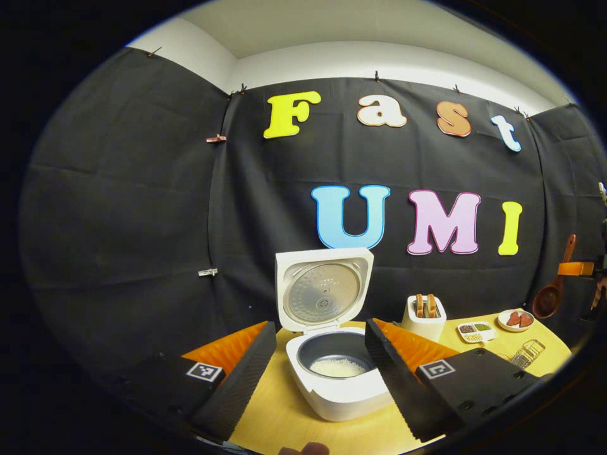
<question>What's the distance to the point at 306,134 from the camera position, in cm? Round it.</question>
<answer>About 85 cm.</answer>
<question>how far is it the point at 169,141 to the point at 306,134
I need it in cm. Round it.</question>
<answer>About 62 cm.</answer>
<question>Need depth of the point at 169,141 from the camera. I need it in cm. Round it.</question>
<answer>About 65 cm.</answer>
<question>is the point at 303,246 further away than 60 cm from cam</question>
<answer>Yep.</answer>
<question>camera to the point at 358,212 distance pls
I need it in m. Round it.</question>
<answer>About 0.81 m.</answer>
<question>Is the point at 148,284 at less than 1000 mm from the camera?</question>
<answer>Yep.</answer>
